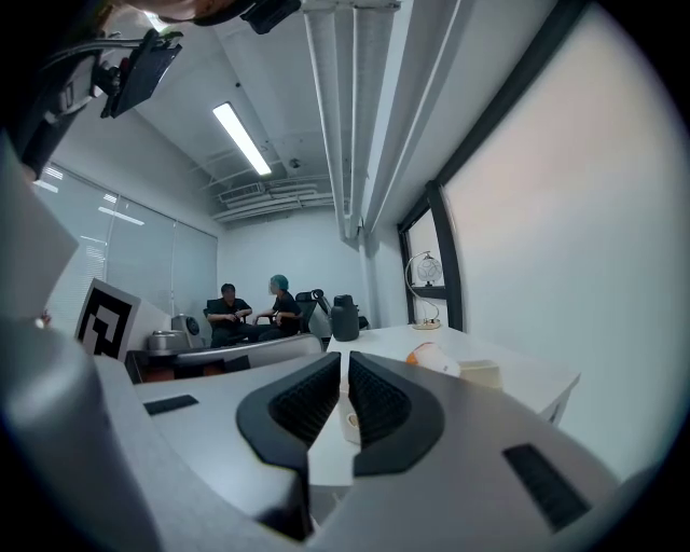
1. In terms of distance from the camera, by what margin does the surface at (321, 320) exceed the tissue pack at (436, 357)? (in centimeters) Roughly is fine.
272 cm
